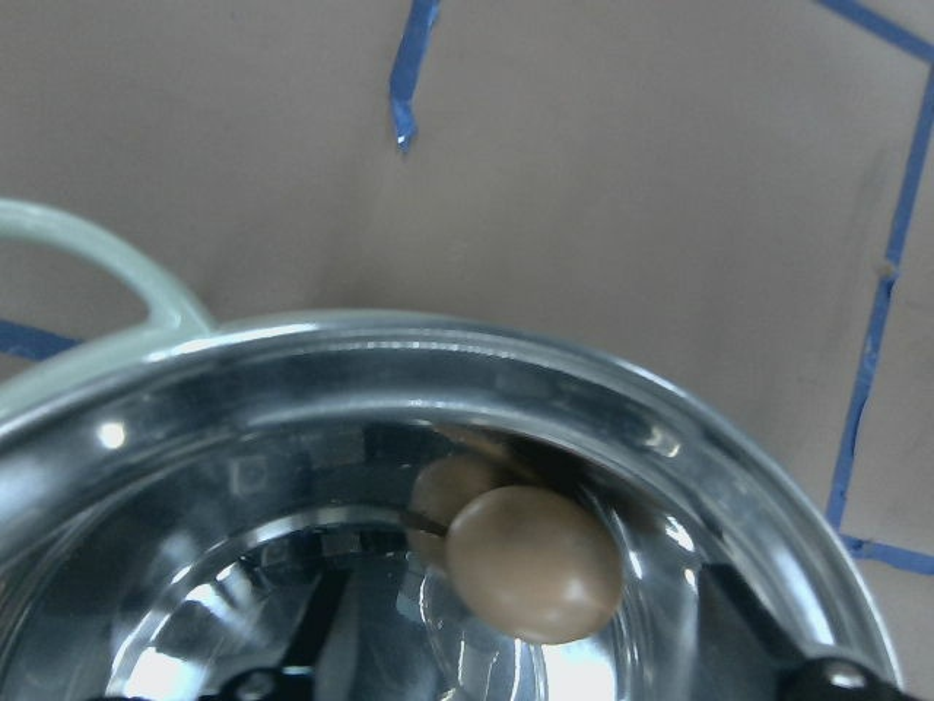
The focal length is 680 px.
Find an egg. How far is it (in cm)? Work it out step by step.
Location: (533, 562)
Edges: (451, 523), (618, 607)
Size in pixels = √((618 − 451)² + (607 − 523)²) = 187 px
Physical size ≈ 5.3 cm
Distance = focal length × physical size ÷ size in pixels = 680 × 5.3 ÷ 187 = 19.3 cm
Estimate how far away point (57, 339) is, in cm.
21.7
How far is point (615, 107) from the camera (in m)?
0.275
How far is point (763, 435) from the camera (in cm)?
29.9
